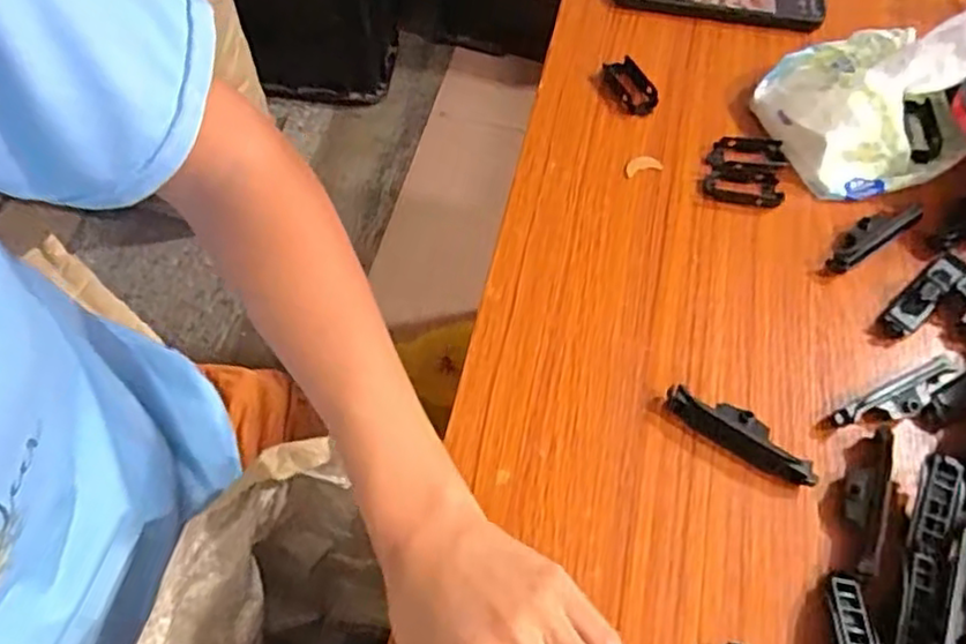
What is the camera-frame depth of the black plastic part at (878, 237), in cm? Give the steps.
Opposite edges: (823, 270), (918, 205)
Real size across the view: about 7.1 cm
Size in the image = sqrt((918 - 823)^2 + (270 - 205)^2) = 115 px
Focal length: about 760 px
Depth = focal length * real size / size in the image = 760 * 7.1 / 115 = 46.9 cm
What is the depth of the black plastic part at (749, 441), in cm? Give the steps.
Opposite edges: (667, 390), (817, 479)
Real size across the view: about 9.1 cm
Size in the image = sqrt((817 - 667)^2 + (479 - 390)^2) = 174 px
Depth = focal length * real size / size in the image = 760 * 9.1 / 174 = 39.7 cm
